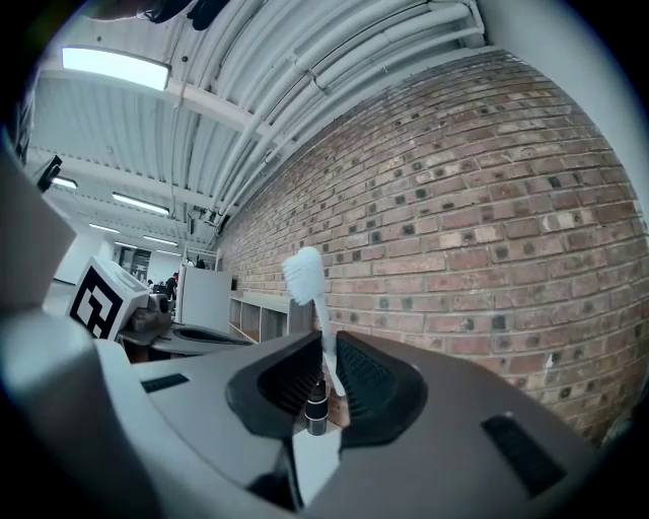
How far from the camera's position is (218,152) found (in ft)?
4.55

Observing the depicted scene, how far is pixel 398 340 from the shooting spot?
419 mm

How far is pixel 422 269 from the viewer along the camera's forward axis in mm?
415

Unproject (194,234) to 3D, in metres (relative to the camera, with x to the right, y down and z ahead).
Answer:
(-3.377, -0.626, 3.120)

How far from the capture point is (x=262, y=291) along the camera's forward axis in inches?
42.13

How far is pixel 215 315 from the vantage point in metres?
1.28

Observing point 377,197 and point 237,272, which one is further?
point 237,272

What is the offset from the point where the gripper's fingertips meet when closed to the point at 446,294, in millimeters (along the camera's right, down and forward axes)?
(330, 43, 251)

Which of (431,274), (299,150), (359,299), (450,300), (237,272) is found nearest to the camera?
(450,300)

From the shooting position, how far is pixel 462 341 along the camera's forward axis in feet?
0.99

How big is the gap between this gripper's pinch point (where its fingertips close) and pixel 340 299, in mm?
505

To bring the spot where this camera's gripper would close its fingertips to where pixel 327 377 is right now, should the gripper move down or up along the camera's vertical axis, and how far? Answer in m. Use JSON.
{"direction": "down", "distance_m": 0.451}

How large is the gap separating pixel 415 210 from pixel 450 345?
0.42 m

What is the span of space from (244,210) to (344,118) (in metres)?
1.64

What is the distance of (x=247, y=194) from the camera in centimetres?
176.2

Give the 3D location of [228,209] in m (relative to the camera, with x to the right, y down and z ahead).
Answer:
(-1.437, -0.723, 1.929)

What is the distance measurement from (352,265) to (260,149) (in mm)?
1252

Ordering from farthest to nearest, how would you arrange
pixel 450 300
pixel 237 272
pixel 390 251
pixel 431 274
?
1. pixel 237 272
2. pixel 390 251
3. pixel 431 274
4. pixel 450 300

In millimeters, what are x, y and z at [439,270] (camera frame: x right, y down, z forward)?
(314, 30, 381)

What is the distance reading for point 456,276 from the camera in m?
0.35

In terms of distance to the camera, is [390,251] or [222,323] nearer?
[390,251]

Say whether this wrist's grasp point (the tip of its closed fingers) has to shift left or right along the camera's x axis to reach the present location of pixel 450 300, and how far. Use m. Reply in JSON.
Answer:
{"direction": "right", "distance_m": 0.337}

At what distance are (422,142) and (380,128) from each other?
261mm

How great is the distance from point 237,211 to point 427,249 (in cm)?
259.6

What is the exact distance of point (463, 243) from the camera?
34.4cm

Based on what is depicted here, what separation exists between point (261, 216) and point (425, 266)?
4.574 ft
